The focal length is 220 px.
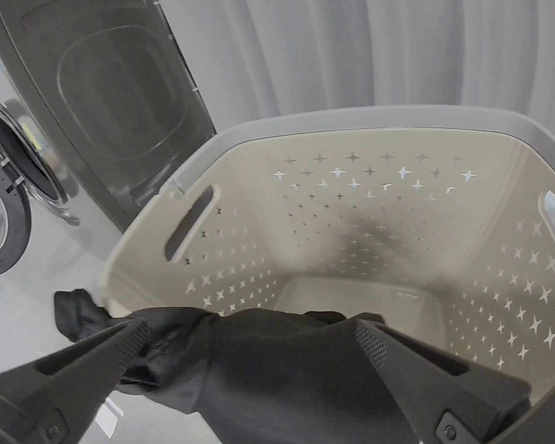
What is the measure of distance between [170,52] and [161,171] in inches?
12.02

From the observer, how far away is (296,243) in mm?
421

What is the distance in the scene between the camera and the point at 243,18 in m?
0.40

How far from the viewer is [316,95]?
1.701 feet

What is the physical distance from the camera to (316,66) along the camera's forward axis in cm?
46.9

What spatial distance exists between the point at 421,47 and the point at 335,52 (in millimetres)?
188

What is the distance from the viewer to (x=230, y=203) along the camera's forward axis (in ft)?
0.99

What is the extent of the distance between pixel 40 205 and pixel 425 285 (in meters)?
1.09

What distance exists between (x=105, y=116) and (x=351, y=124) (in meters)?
0.40

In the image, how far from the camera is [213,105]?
1.833 ft

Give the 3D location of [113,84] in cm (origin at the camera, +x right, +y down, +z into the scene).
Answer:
(-29.9, -25.8, 30.3)

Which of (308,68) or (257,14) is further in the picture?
(308,68)

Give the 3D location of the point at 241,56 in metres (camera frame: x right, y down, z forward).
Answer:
(-0.082, -0.431, 0.490)

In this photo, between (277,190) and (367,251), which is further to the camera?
(367,251)

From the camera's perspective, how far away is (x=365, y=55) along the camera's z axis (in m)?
0.38

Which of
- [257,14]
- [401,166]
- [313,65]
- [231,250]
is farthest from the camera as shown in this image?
[313,65]

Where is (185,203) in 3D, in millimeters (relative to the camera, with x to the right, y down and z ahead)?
(-102, -21, 235)

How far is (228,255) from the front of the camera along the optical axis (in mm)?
309

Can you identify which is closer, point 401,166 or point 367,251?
point 401,166

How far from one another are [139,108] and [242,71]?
296 millimetres

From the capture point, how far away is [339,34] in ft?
1.26

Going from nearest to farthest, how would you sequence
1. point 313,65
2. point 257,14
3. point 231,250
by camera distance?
point 231,250 < point 257,14 < point 313,65

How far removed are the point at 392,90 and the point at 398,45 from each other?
3.76 inches
